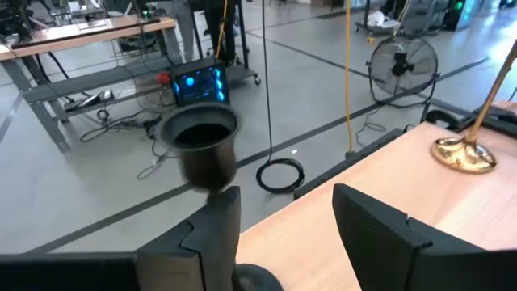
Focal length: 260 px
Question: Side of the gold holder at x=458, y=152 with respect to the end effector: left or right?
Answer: Right.

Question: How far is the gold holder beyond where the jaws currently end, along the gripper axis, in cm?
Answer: 19.8cm.

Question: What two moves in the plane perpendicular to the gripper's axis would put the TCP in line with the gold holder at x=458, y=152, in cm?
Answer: Right 22.9cm; down 5.6cm.

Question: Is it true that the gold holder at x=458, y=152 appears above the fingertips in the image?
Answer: Yes.

